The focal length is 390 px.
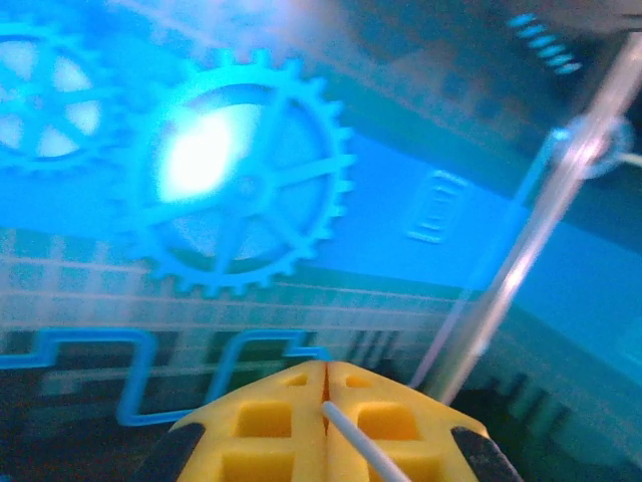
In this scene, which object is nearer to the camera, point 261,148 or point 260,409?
point 260,409

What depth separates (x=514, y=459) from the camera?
76.2cm

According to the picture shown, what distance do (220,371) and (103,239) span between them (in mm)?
254

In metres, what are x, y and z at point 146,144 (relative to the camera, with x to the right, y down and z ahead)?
(-0.166, -0.092, 0.370)

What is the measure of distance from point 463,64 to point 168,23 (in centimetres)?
37.9

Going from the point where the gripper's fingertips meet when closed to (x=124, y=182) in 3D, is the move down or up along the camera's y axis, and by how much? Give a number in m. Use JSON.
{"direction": "up", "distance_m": 0.090}

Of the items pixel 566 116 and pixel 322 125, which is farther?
pixel 566 116

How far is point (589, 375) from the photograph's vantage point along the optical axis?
68.2 centimetres

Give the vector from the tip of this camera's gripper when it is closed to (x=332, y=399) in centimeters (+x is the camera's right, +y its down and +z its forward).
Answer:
(0.1, -0.5, -2.1)

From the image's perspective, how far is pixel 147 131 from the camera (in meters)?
0.37

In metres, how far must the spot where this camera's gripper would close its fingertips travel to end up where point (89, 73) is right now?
0.35

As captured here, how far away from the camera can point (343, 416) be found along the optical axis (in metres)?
0.07

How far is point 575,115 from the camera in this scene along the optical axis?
0.71 meters

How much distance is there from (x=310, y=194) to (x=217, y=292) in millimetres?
169

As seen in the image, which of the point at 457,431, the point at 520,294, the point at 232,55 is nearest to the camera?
the point at 457,431

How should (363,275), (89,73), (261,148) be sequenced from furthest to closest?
(363,275) → (261,148) → (89,73)

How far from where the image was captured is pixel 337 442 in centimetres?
6.1

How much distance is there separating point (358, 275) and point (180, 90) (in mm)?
364

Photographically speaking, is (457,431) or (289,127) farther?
(289,127)

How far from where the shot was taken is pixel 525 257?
77.4 cm

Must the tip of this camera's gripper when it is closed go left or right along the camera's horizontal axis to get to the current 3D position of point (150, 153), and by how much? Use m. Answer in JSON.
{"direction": "left", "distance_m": 0.166}

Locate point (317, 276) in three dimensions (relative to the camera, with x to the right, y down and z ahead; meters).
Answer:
(-0.005, 0.052, 0.563)

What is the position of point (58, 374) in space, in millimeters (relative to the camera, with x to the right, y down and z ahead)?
(-288, 147, 424)

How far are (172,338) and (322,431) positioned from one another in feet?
1.53

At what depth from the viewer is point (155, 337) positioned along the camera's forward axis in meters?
0.47

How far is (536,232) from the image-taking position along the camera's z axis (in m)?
0.76

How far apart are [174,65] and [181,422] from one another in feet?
1.19
